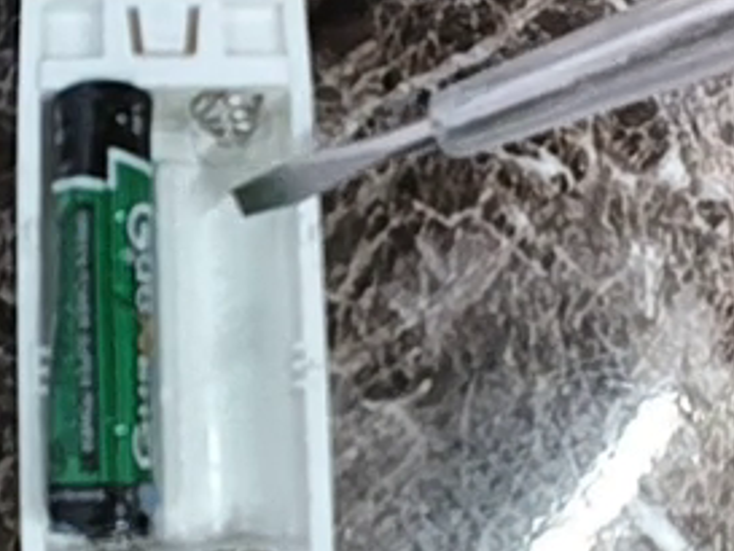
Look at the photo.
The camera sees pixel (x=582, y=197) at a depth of 0.124 m.
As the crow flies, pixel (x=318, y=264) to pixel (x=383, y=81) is 0.037 m.
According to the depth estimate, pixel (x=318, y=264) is 0.091 m from the camera.
